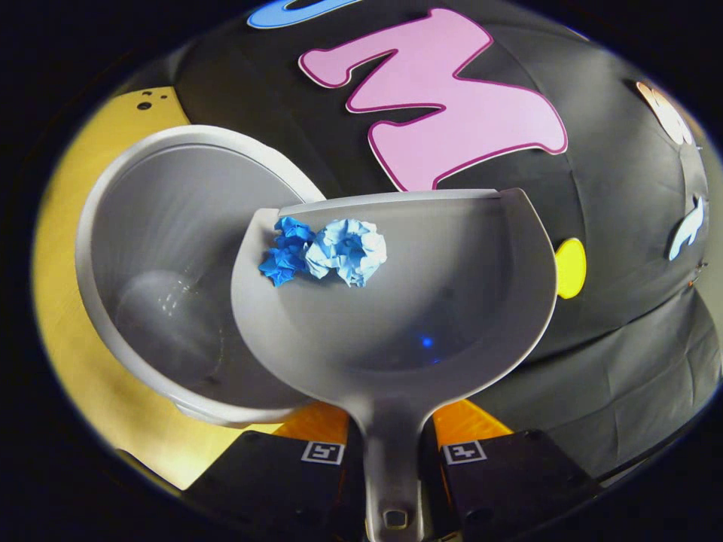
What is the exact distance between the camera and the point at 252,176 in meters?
0.163

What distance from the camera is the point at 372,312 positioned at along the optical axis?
0.496 ft

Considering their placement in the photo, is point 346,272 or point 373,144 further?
point 373,144

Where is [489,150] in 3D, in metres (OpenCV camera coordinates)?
(0.168, -0.189, 0.257)

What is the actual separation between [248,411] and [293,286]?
0.337 feet

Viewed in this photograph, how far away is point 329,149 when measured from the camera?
30.8cm

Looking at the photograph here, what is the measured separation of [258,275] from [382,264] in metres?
0.087

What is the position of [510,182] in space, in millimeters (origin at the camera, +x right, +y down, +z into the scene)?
(207, -146, 275)

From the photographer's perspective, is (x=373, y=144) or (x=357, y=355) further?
(x=373, y=144)

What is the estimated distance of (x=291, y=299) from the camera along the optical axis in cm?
16.6

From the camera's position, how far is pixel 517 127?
22.5 cm

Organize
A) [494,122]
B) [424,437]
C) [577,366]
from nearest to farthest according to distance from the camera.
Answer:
[424,437] < [494,122] < [577,366]

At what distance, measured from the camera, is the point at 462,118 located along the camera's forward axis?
0.241 metres

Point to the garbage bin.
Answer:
(154, 226)

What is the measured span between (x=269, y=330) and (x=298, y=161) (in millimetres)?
303

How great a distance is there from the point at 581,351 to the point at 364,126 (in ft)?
2.433

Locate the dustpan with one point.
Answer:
[432,317]

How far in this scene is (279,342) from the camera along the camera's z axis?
13.7 cm

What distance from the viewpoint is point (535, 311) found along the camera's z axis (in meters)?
0.104
